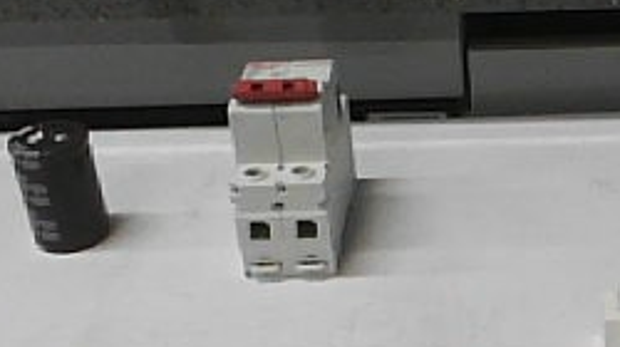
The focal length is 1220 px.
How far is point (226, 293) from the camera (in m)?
0.466
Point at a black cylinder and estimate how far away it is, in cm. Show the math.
Location: (53, 162)
Edges: (42, 122), (79, 248)
Apparent span = √((79 - 42)² + (248 - 122)²) = 131 px
Actual span ≈ 5.2 cm
Depth = focal length × actual span / apparent span = 1220 × 5.2 / 131 = 48.4 cm
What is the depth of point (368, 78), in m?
0.587
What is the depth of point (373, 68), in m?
0.585
